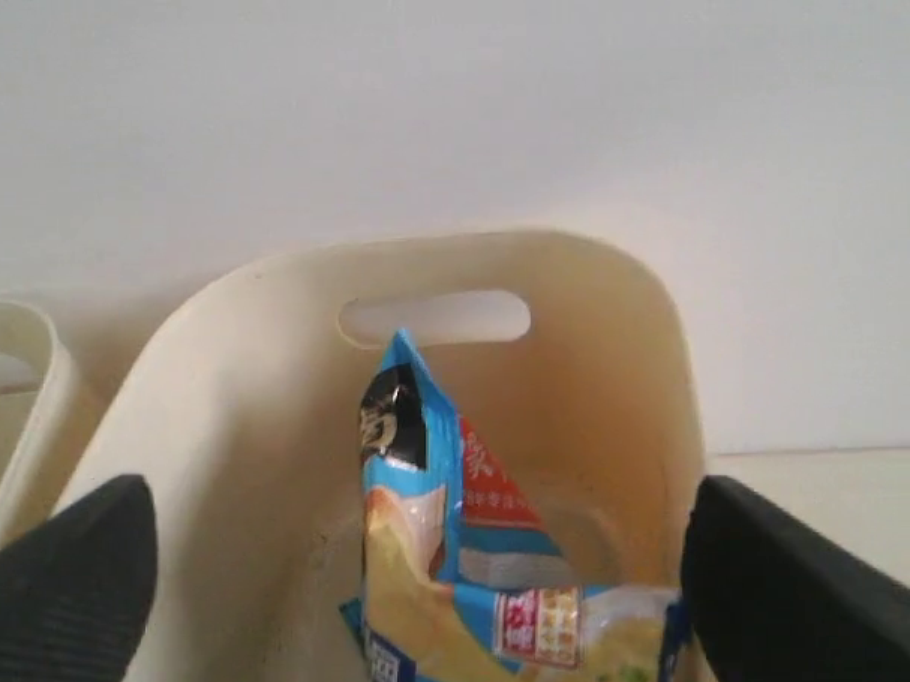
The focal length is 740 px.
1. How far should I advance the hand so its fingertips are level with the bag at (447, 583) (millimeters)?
Roughly 46 millimeters.
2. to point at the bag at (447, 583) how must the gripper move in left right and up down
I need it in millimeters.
Roughly 6 millimeters right and 50 millimeters down.
